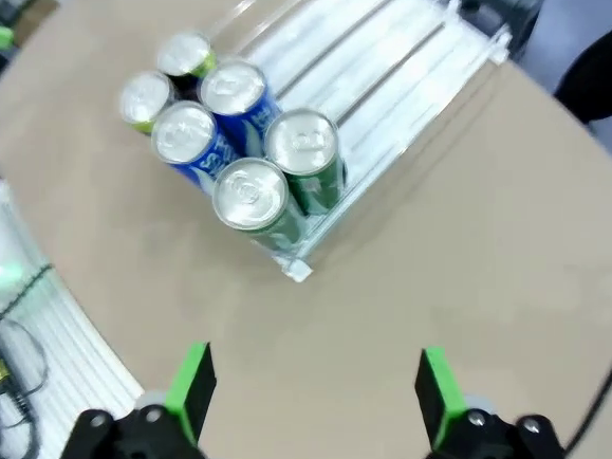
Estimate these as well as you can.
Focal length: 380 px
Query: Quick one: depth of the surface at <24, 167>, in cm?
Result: Approximately 46.6 centimeters
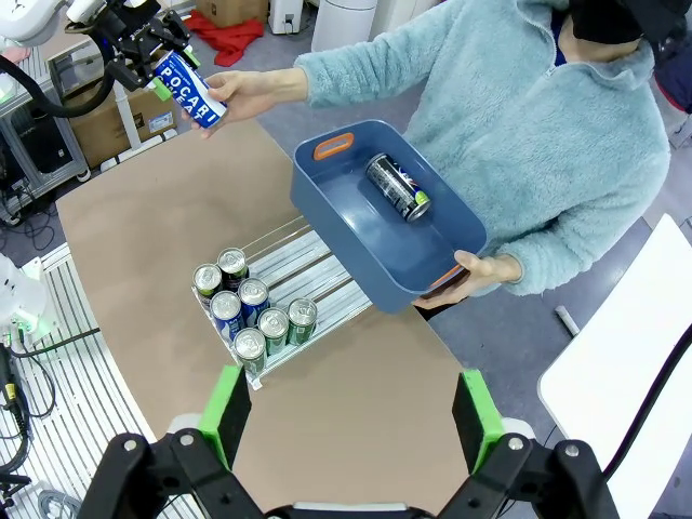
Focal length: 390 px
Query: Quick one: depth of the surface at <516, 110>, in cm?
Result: Approximately 55.9 centimeters
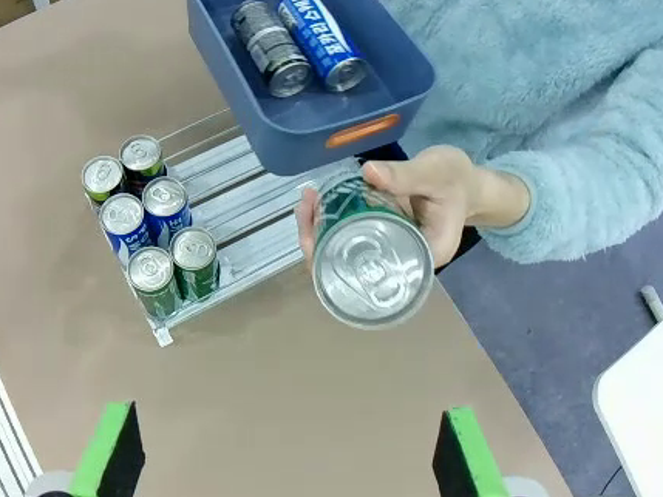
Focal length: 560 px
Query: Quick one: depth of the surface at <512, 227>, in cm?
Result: Approximately 46.1 centimeters
